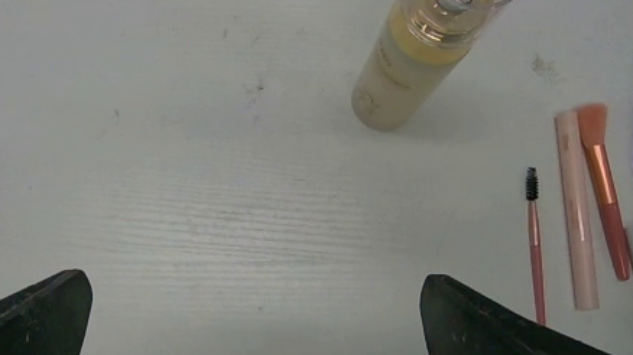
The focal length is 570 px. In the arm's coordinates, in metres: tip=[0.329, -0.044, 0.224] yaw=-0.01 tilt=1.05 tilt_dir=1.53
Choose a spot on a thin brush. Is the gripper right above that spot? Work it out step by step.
Thin brush: at (531, 173)
Going straight down, the gripper lands at: (250, 302)
Gap right in the picture ~ 0.181 m
Gap up in the picture ~ 0.085 m
Picture right, in the arm's axes = (cos(yaw), sin(yaw)) = (cos(-0.01), sin(-0.01)) = (1.000, -0.010)
Picture up, in the arm's axes = (-sin(yaw), cos(yaw)) = (0.010, 1.000)
Move = gap right * picture right + gap up * picture up = 0.181 * (1.000, -0.010) + 0.085 * (0.010, 1.000) = (0.182, 0.083) m
New position = tip + move = (0.329, -0.044) + (0.182, 0.083) = (0.511, 0.039) m
Length of the move = sqrt(0.182**2 + 0.083**2) = 0.200 m
Lined up (within 0.02 m)? 0.200 >= 0.02, so no
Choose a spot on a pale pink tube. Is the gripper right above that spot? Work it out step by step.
Pale pink tube: at (565, 123)
Going straight down, the gripper lands at: (250, 302)
Gap right in the picture ~ 0.206 m
Gap up in the picture ~ 0.118 m
Picture right, in the arm's axes = (cos(yaw), sin(yaw)) = (cos(-0.01), sin(-0.01)) = (1.000, -0.010)
Picture up, in the arm's axes = (-sin(yaw), cos(yaw)) = (0.010, 1.000)
Move = gap right * picture right + gap up * picture up = 0.206 * (1.000, -0.010) + 0.118 * (0.010, 1.000) = (0.207, 0.116) m
New position = tip + move = (0.329, -0.044) + (0.207, 0.116) = (0.536, 0.072) m
Length of the move = sqrt(0.207**2 + 0.116**2) = 0.237 m
Lined up (within 0.02 m)? 0.237 >= 0.02, so no
